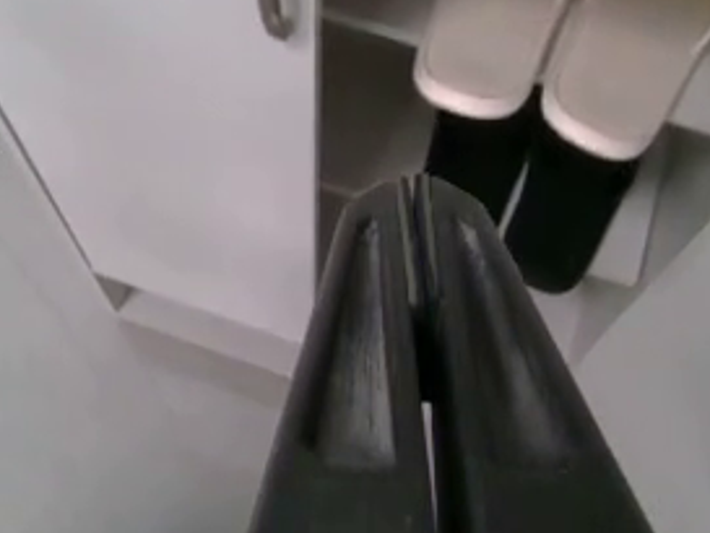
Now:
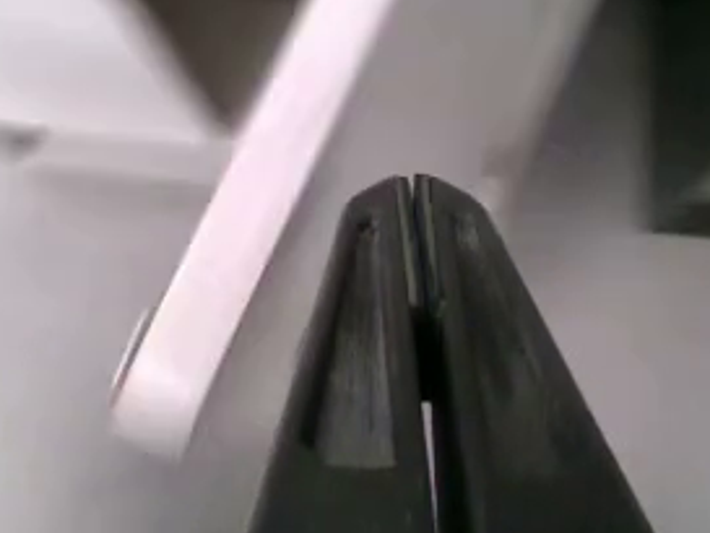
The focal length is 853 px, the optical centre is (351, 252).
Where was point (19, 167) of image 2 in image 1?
[113, 316]
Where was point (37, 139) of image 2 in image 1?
[137, 294]
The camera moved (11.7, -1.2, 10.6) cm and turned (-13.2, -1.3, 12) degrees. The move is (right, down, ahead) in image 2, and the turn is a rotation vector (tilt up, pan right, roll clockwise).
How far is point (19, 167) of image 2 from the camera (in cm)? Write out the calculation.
Match in image 1: (113, 316)
Lens distortion: small
With the camera's turn undone = (113, 316) rotated by (13.2, 1.3, -12) degrees = (131, 166)
Parallax in x = 131 - 19 = 112 px
Pixels from centre = 131 - 351 = -220 px
Depth = (focal length · move right - pixels from centre · move ahead) / parallax = (853 · 11.7 - (-220) · 10.6) / 112 = (9980.1 - (-2332)) / 112 = 12312.1 / 112 = 109.9 cm
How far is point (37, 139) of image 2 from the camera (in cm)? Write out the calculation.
Match in image 1: (137, 294)
Lens distortion: small
With the camera's turn undone = (137, 294) rotated by (13.2, 1.3, -12) degrees = (148, 140)
Parallax in x = 148 - 37 = 111 px
Pixels from centre = 148 - 351 = -203 px
Depth = (focal length · move right - pixels from centre · move ahead) / parallax = (853 · 11.7 - (-203) · 10.6) / 111 = (9980.1 - (-2151.8)) / 111 = 12131.9 / 111 = 109.3 cm
